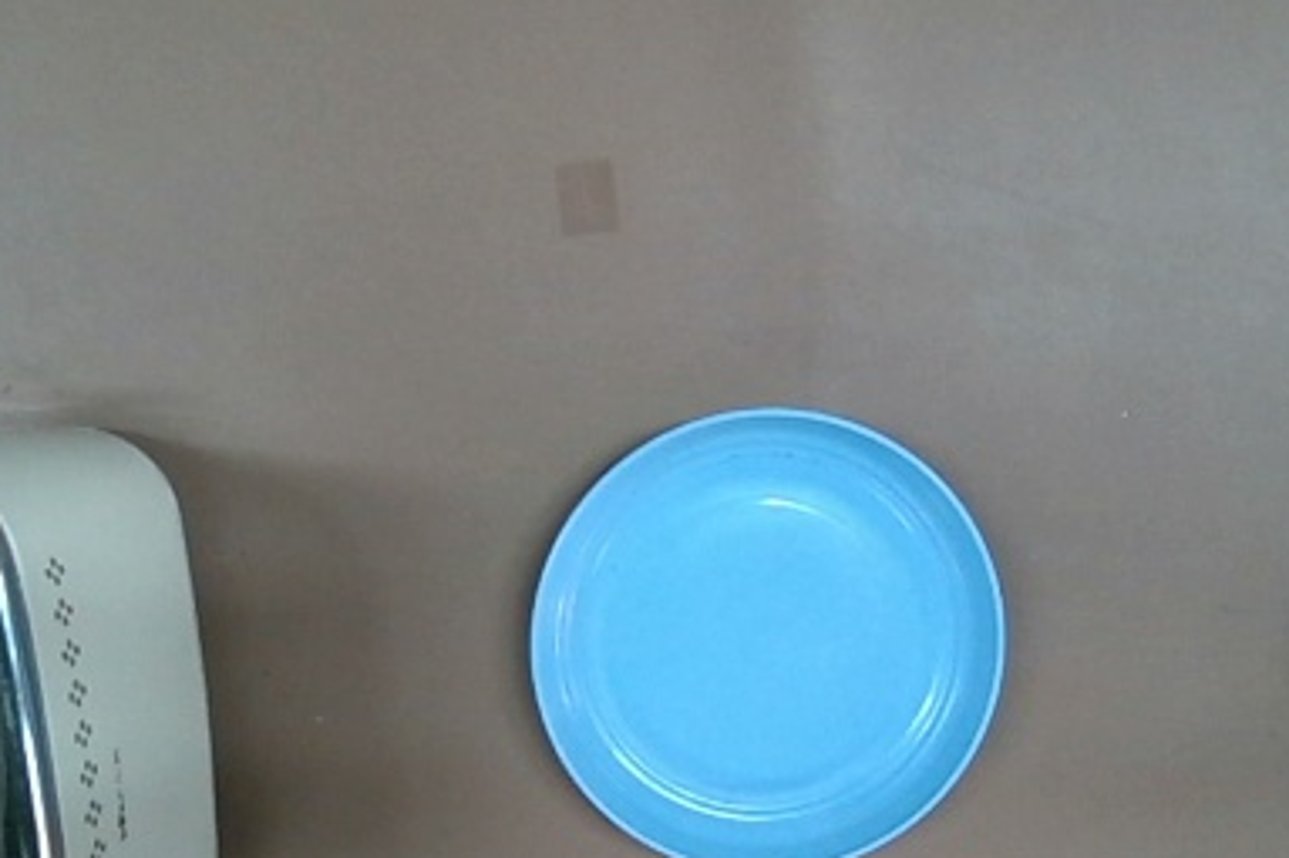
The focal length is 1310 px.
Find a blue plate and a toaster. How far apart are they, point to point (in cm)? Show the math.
Blue plate: at (769, 634), depth ~ 56.0 cm
Toaster: at (126, 728), depth ~ 45.1 cm
Offset across the image ~ 23.7 cm
Depth offset = 56.0 - 45.1 = 10.9 cm
Total distance = sqrt(offset across the image**2 + depth offset**2) = sqrt(23.7**2 + 10.9**2) = 26.1 cm
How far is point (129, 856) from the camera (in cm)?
44.8
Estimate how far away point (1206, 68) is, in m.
0.55
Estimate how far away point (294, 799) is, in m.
0.57
